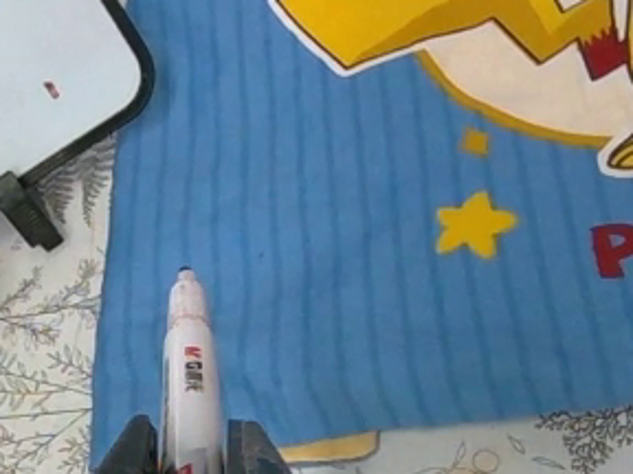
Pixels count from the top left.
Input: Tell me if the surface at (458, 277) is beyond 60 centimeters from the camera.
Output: no
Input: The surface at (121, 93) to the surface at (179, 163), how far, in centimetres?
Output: Going straight from the surface at (121, 93) to the surface at (179, 163) covers 3.6 centimeters.
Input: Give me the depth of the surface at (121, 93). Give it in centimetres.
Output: In this image, the depth of the surface at (121, 93) is roughly 37.7 centimeters.
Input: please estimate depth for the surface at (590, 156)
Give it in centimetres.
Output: The camera is separated from the surface at (590, 156) by 33.7 centimeters.
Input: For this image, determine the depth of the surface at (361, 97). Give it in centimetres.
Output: In this image, the depth of the surface at (361, 97) is roughly 38.3 centimeters.
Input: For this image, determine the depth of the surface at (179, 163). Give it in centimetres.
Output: Seen from the camera, the surface at (179, 163) lies at a depth of 38.7 centimeters.
